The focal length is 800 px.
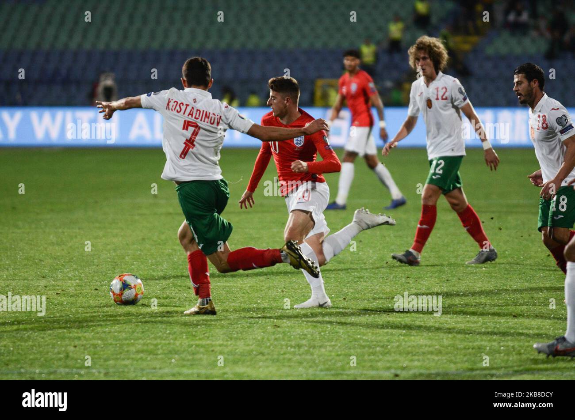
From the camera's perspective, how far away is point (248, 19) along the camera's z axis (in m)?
30.0

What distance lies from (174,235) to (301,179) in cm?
391

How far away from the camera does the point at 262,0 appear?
1208 inches

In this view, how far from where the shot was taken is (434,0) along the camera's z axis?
97.3ft

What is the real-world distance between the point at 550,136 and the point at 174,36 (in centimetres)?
2522

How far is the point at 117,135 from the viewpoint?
73.5 ft

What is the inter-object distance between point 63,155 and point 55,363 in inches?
665

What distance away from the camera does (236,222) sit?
10.9 metres

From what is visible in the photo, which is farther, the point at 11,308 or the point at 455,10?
the point at 455,10

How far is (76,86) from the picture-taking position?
25797mm

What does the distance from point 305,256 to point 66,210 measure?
7.19 metres

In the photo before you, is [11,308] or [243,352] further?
[11,308]

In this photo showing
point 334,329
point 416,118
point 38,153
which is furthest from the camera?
point 38,153

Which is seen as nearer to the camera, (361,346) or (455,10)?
(361,346)

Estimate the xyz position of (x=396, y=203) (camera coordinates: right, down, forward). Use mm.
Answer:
(1635, -92, 12016)

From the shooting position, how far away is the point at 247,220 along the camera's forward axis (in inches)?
436

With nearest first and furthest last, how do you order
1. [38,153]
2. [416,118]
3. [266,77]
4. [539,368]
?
[539,368] → [416,118] → [38,153] → [266,77]

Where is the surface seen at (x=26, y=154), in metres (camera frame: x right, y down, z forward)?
(-6.71, -1.43, 20.70)

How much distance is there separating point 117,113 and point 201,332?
1745 centimetres

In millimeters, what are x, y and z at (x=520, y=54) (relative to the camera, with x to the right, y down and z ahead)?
(7895, -5293, 27281)

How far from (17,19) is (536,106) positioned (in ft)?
91.5

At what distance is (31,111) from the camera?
2227 cm

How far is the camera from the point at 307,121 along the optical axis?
6.07 m
